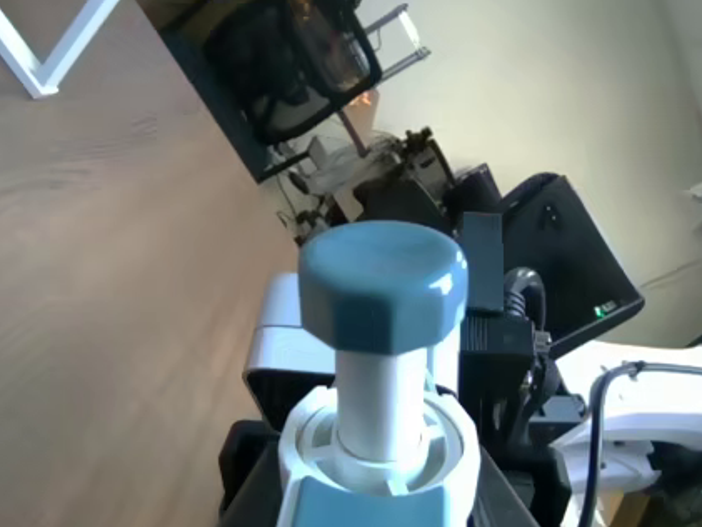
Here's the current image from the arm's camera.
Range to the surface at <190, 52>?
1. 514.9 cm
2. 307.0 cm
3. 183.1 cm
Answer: 3
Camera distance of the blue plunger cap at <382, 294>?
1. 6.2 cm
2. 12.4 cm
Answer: 1
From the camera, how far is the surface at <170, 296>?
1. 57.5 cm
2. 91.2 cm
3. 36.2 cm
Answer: 1
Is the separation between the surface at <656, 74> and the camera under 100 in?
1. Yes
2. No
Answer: 2
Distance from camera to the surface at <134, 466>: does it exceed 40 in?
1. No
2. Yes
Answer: 1
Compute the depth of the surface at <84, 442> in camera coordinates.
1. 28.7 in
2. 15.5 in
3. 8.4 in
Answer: 2
